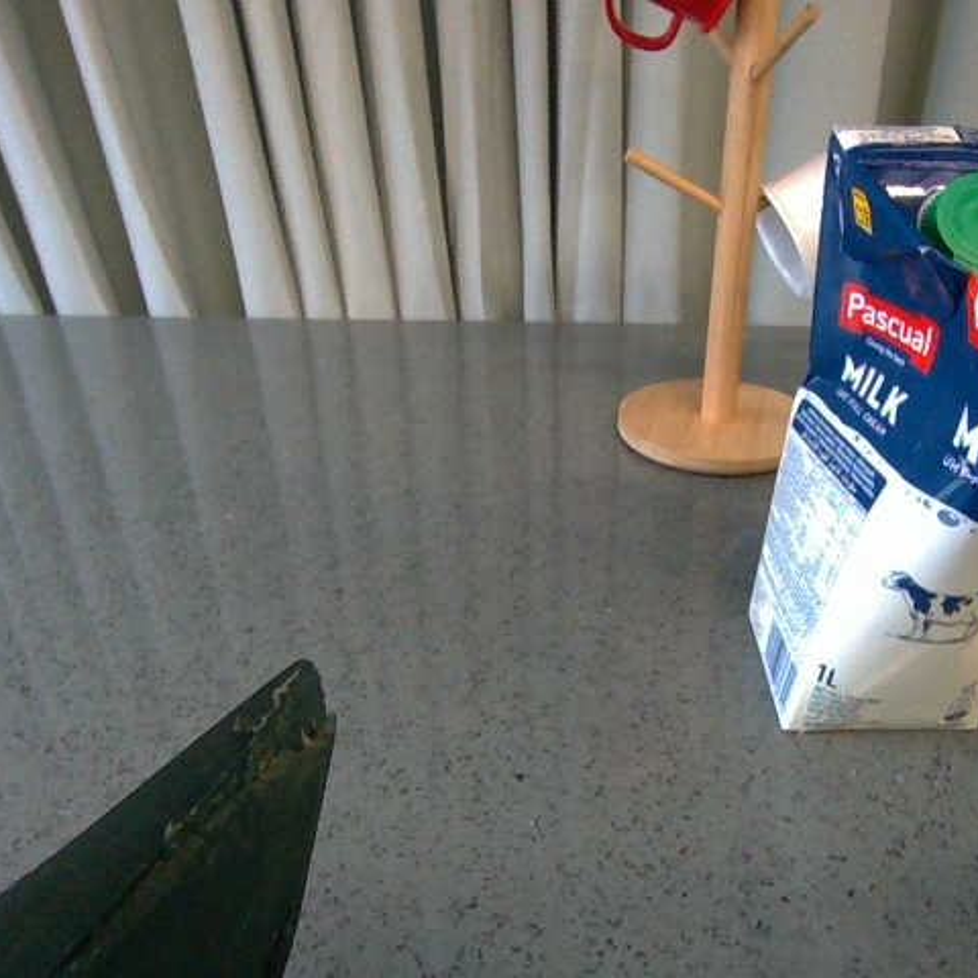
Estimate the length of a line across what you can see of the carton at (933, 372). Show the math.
True size: about 20.0 cm
Edges: (872, 728), (975, 131)
Size in pixels = sqrt((975 - 872)^2 + (728 - 131)^2) = 606 px
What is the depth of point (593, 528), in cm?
42.4
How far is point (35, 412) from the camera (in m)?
0.54
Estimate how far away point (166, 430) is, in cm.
51.9
